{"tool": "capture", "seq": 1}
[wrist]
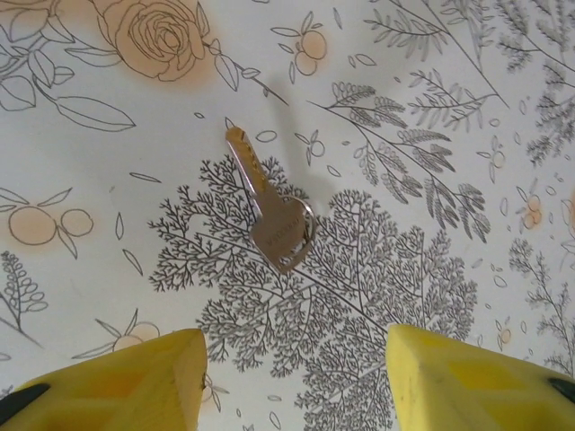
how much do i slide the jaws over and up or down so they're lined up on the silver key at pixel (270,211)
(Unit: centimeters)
0.9 cm left, 1.9 cm up
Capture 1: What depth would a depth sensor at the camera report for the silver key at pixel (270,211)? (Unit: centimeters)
~12.4 cm
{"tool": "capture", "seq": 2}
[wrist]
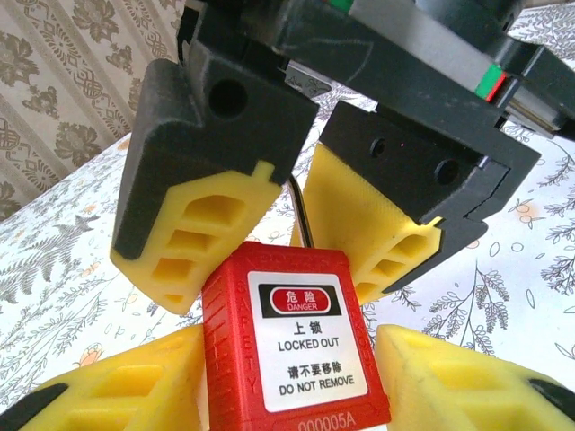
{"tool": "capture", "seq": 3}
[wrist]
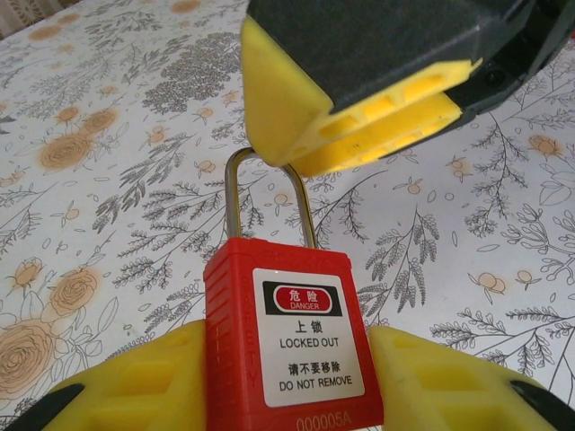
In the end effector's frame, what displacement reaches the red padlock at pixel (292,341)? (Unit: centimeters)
0.1 cm left, 1.1 cm up, 1.0 cm back
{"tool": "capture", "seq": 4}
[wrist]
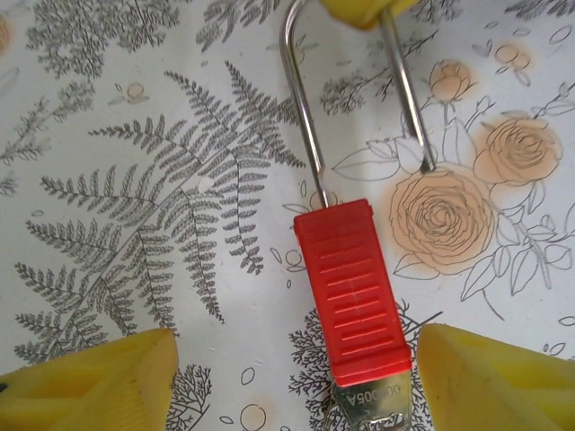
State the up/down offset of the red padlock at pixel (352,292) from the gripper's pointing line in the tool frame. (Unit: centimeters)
0.4 cm up
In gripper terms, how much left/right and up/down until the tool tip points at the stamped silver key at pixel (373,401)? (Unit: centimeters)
2.6 cm right, 3.4 cm down
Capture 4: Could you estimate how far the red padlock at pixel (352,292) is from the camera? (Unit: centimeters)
~10.7 cm
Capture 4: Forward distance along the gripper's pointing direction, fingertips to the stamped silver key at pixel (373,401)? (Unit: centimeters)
~0.8 cm
